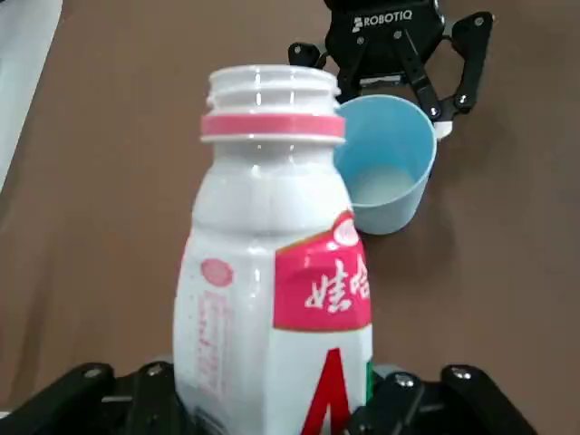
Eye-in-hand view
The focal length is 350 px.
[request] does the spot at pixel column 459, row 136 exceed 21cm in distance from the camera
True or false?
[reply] true
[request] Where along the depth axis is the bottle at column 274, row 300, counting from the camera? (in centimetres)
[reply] 8.4cm
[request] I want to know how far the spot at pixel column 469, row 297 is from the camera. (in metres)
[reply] 0.239m
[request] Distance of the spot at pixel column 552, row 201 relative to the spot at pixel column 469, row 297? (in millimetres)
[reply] 91mm
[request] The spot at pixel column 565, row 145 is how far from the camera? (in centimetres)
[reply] 25.7cm
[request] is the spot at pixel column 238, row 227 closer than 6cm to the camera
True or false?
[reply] false
